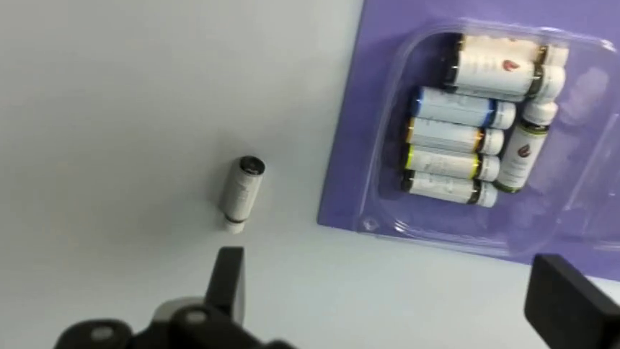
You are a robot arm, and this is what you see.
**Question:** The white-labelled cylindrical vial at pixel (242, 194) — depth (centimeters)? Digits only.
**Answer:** 47.9

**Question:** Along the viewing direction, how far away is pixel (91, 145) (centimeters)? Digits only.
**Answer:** 48.5

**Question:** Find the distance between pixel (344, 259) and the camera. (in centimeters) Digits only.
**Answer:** 53.5

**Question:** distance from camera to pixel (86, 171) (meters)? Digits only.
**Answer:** 0.502

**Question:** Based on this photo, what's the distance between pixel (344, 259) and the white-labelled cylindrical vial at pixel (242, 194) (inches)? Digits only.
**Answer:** 5.2

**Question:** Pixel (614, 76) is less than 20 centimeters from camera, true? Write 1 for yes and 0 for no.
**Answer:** 0

